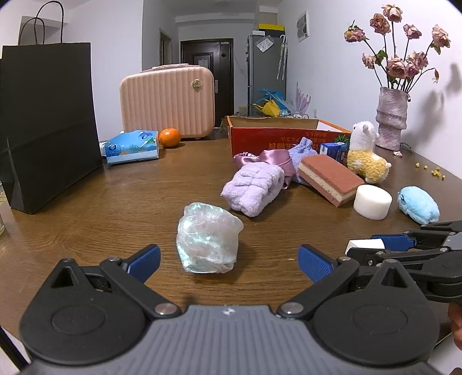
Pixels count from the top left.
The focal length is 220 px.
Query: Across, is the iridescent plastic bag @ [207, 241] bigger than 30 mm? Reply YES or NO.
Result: YES
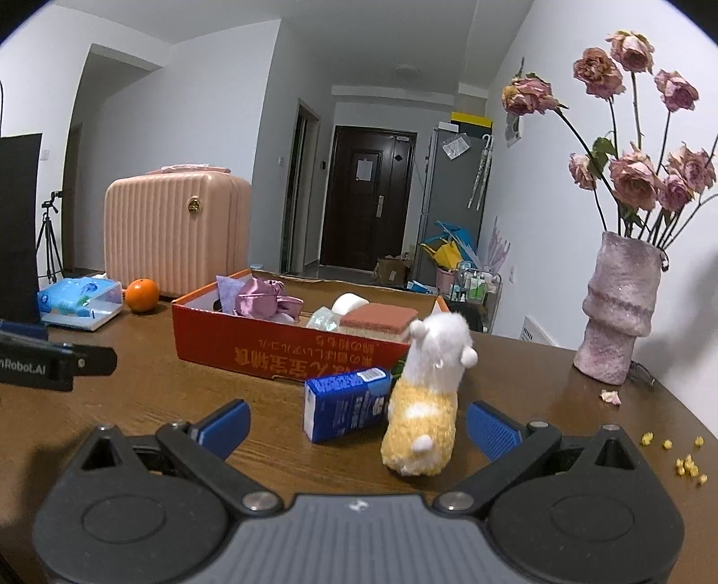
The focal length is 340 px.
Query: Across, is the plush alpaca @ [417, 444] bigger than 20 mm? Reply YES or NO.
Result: YES
